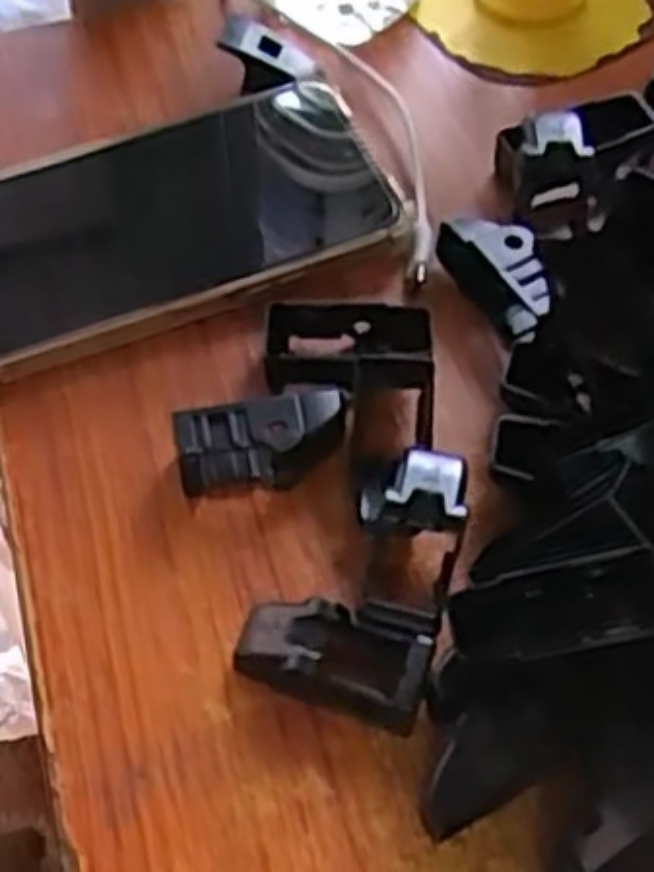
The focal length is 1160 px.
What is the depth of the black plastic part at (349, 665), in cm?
30.2
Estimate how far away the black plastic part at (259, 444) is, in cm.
33.7
